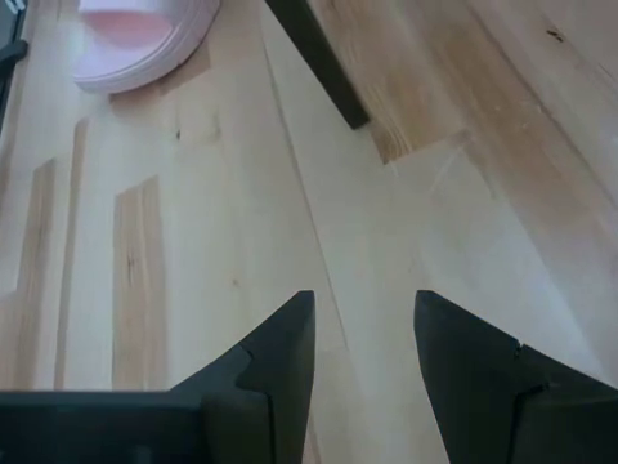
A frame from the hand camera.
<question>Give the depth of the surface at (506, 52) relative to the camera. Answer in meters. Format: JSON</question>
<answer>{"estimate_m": 0.209}</answer>
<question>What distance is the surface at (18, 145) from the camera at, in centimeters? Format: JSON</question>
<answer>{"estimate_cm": 38.0}</answer>
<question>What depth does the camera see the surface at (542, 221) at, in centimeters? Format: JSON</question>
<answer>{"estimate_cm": 16.9}</answer>
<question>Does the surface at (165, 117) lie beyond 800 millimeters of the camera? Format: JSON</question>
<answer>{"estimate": false}</answer>
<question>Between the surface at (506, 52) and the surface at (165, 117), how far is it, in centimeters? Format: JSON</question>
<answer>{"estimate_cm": 22.7}</answer>
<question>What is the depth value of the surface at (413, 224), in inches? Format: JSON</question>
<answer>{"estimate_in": 7.6}</answer>
